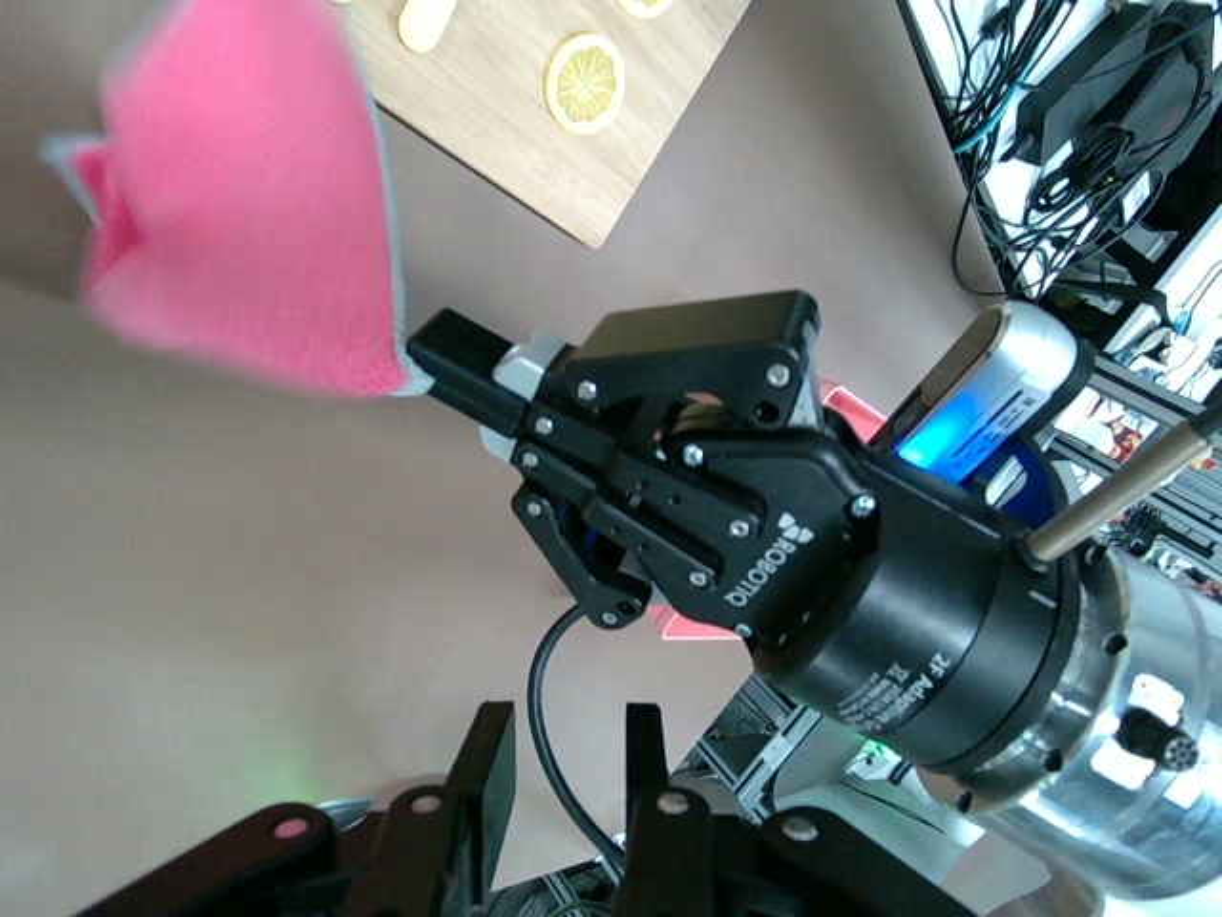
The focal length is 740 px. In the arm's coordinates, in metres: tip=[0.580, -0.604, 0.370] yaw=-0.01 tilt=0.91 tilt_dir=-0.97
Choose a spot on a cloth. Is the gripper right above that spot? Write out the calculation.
Cloth: pixel (239, 201)
Going straight down, the gripper lands at: (288, 357)
Offset right in the image ~ 0.011 m, ignoring height (the point only appears left of the landing spot because of the viewpoint)
Offset up in the image ~ 0.038 m
Image right, in the arm's axes = (cos(yaw), sin(yaw)) = (cos(-0.01), sin(-0.01)) = (1.000, -0.010)
Image up, in the arm's axes = (-sin(yaw), cos(yaw)) = (0.010, 1.000)
Move = offset right * image right + offset up * image up = 0.011 * (1.000, -0.010) + 0.038 * (0.010, 1.000) = (0.011, 0.038) m
Goal = tip + move = (0.580, -0.604) + (0.011, 0.038) = (0.591, -0.566) m
Length of the move = sqrt(0.011**2 + 0.038**2) = 0.040 m
Lined up (within 0.02 m)? 0.040 >= 0.02, so no
